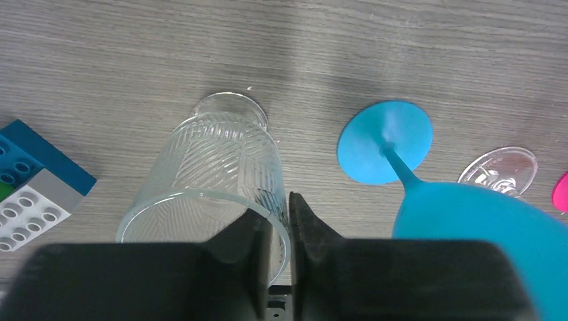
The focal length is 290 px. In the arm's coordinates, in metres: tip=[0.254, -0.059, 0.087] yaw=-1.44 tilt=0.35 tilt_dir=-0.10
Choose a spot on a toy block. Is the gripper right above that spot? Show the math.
Toy block: pixel (33, 180)
Where the gripper would land: (277, 197)
Error right in the picture ≈ -0.152 m
Error up in the picture ≈ -0.012 m (measured parallel to the ground, though from here the point appears above the landing spot)
Picture right, in the arm's axes = (cos(yaw), sin(yaw)) = (cos(-1.44), sin(-1.44)) = (0.130, -0.991)
Picture up, in the arm's axes = (-sin(yaw), cos(yaw)) = (0.991, 0.130)
Move = error right · picture right + error up · picture up = -0.152 · (0.130, -0.991) + (-0.012) · (0.991, 0.130) = (-0.032, 0.149) m
Target = tip + move = (0.254, -0.059) + (-0.032, 0.149) = (0.222, 0.090) m
Distance to move = √((-0.032)² + 0.149²) = 0.152 m
Lined up (within 0.02 m)? 0.152 ≥ 0.02, so no
